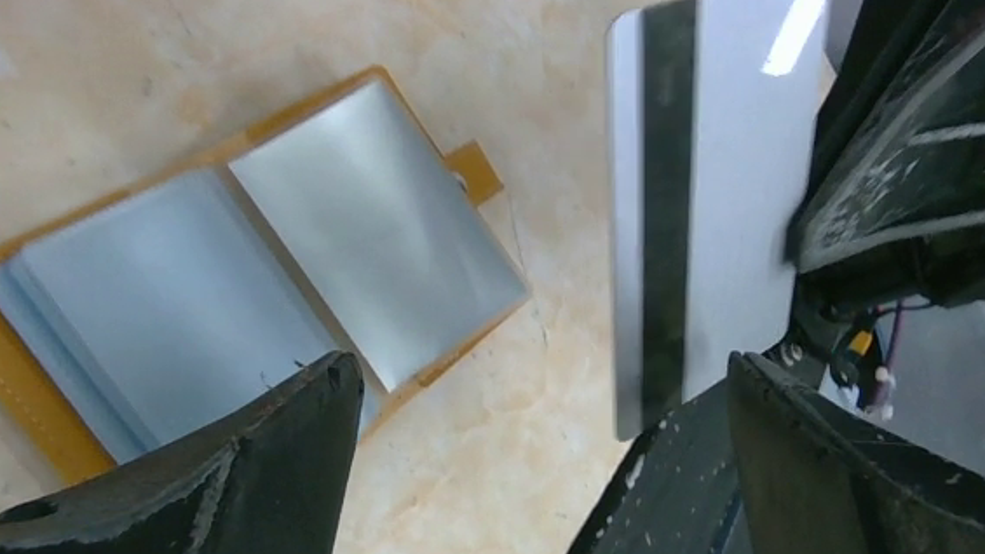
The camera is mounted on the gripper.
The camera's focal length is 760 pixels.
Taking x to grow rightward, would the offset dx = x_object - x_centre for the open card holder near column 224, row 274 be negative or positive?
Negative
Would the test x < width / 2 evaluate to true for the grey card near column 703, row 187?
No
